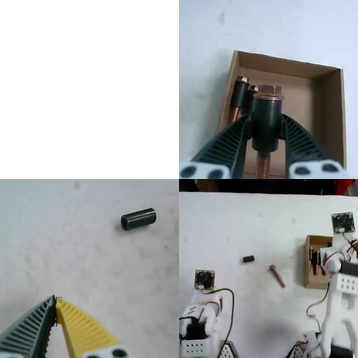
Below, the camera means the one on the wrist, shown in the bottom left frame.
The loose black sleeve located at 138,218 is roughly 1.8 centimetres across.
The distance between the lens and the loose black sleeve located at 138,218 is 18.8 centimetres.
